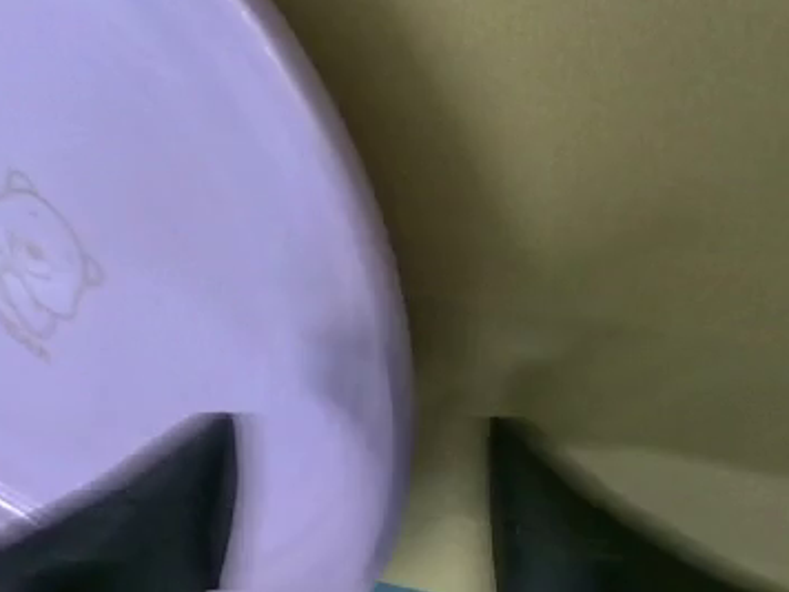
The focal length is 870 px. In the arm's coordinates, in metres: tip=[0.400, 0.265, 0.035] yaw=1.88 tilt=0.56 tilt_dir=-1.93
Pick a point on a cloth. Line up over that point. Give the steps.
Cloth: pixel (708, 85)
Going straight down, the gripper lands at: (364, 430)
Error right in the image: about 0.045 m
Error up in the image: about 0.062 m
Image right, in the arm's axes = (cos(yaw), sin(yaw)) = (cos(1.88), sin(1.88)) = (-0.304, 0.953)
Image up, in the arm's axes = (-sin(yaw), cos(yaw)) = (-0.953, -0.304)
Move = error right * image right + error up * image up = 0.045 * (-0.304, 0.953) + 0.062 * (-0.953, -0.304) = (-0.073, 0.024) m
Target = tip + move = (0.400, 0.265) + (-0.073, 0.024) = (0.327, 0.289) m
Length of the move = sqrt((-0.073)^2 + 0.024^2) = 0.077 m
Lined up before the move (within 0.02 m)? 0.077 >= 0.02, so no
